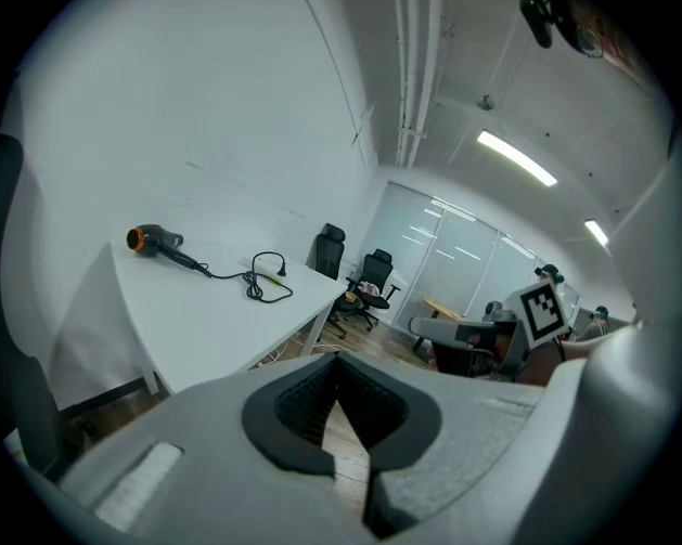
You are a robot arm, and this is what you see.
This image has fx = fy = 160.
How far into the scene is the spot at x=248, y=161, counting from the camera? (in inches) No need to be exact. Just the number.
25
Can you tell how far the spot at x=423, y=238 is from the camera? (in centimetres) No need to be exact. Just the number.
264
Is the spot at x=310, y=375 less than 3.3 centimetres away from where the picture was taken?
No
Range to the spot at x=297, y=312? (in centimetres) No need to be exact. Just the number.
44
